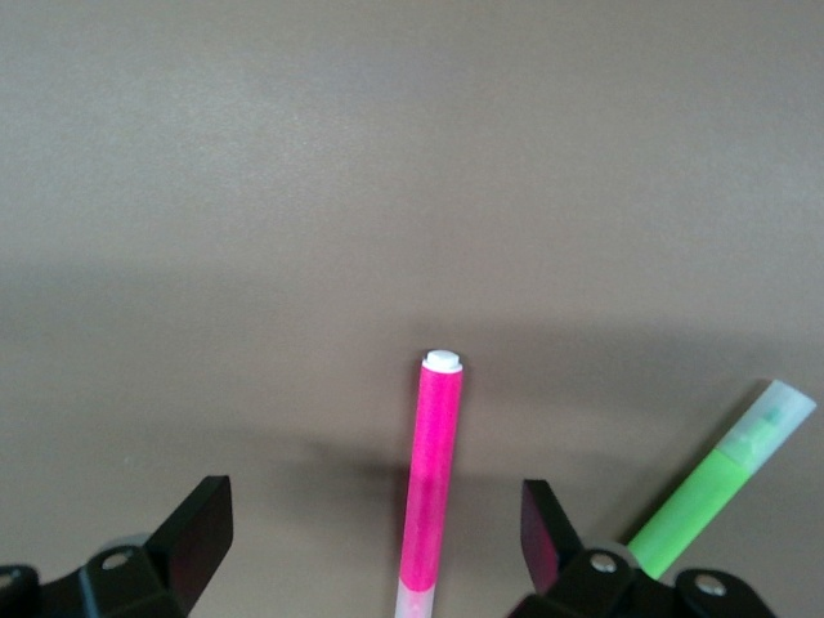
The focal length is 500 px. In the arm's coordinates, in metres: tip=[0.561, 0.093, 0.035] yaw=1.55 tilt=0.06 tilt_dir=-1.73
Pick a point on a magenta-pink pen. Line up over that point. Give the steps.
Magenta-pink pen: at (431, 478)
Spot straight below the gripper: (393, 447)
Offset right in the picture ≈ 0.016 m
Offset up in the picture ≈ -0.008 m
Picture right, in the arm's axes = (cos(yaw), sin(yaw)) = (cos(1.55), sin(1.55)) = (0.021, 1.000)
Picture up, in the arm's axes = (-sin(yaw), cos(yaw)) = (-1.000, 0.021)
Move = offset right × picture right + offset up × picture up = 0.016 × (0.021, 1.000) + (-0.008) × (-1.000, 0.021) = (0.008, 0.016) m
New position = tip + move = (0.561, 0.093) + (0.008, 0.016) = (0.569, 0.109) m
Distance to move = √(0.008² + 0.016²) = 0.018 m
Already lined up (within 0.02 m)? 0.018 < 0.02, so yes
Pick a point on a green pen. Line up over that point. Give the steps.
Green pen: at (721, 483)
Spot straight below the gripper: (393, 447)
Offset right in the picture ≈ 0.126 m
Offset up in the picture ≈ -0.010 m
Picture right, in the arm's axes = (cos(yaw), sin(yaw)) = (cos(1.55), sin(1.55)) = (0.021, 1.000)
Picture up, in the arm's axes = (-sin(yaw), cos(yaw)) = (-1.000, 0.021)
Move = offset right × picture right + offset up × picture up = 0.126 × (0.021, 1.000) + (-0.010) × (-1.000, 0.021) = (0.013, 0.126) m
New position = tip + move = (0.561, 0.093) + (0.013, 0.126) = (0.574, 0.219) m
Distance to move = √(0.013² + 0.126²) = 0.127 m
Already lined up (within 0.02 m)? 0.127 ≥ 0.02, so no
